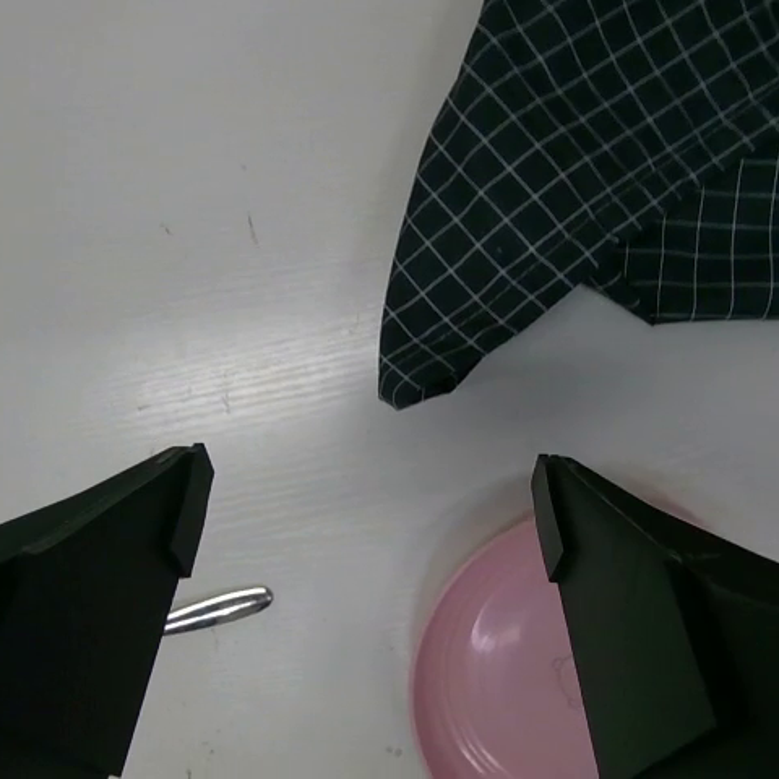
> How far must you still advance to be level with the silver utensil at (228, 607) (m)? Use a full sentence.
The axial distance from the jaws to the silver utensil at (228, 607) is 0.050 metres.
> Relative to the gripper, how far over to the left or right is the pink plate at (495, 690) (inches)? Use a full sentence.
The horizontal offset in the image from the tool tip to the pink plate at (495, 690) is 2.4 inches right.
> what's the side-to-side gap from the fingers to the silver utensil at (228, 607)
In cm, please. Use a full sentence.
Taken left-right from the claw, the silver utensil at (228, 607) is located 8.5 centimetres left.
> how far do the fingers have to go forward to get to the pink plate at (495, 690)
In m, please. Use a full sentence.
Projected onto the approach axis, the distance from the fingertips to the pink plate at (495, 690) comes to 0.014 metres.
